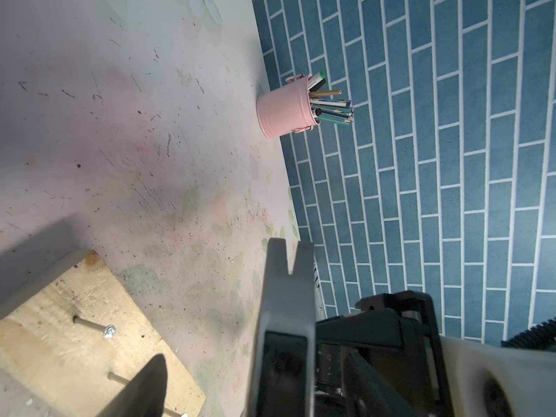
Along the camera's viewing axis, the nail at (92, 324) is 15.2 centimetres out.
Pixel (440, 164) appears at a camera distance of 57.4 centimetres.
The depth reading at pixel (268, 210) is 52.2 centimetres.
